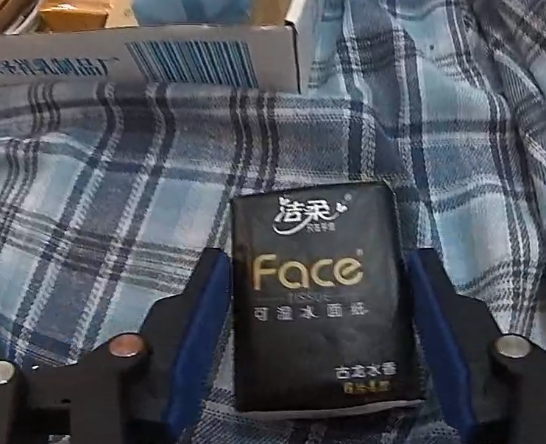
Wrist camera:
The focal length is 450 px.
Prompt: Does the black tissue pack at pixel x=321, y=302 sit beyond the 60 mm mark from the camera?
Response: Yep

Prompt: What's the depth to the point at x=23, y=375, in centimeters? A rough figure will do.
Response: Around 8 cm.

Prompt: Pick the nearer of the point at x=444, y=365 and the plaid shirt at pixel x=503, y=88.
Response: The closer one is the point at x=444, y=365.

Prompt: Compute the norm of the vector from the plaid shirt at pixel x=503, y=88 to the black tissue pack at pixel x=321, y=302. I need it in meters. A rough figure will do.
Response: About 0.11 m apart.

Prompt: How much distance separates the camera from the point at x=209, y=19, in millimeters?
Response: Maybe 144 mm.

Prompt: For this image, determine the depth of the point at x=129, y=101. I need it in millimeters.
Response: Close to 171 mm.

